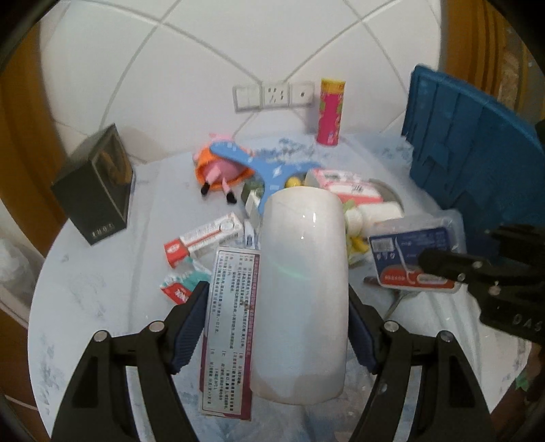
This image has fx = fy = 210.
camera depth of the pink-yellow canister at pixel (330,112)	0.491 m.
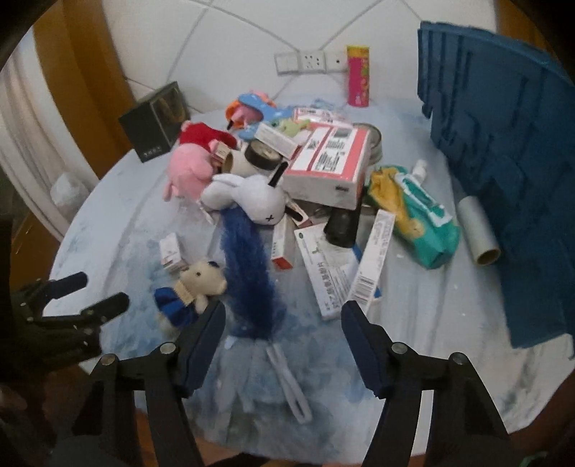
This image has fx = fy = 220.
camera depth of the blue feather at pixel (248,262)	0.267 m.
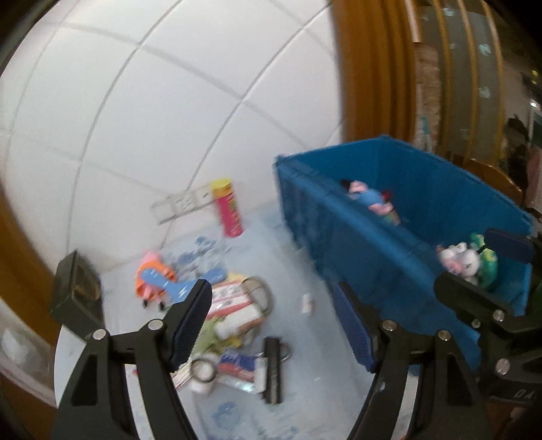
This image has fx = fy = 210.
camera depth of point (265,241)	0.696 m.
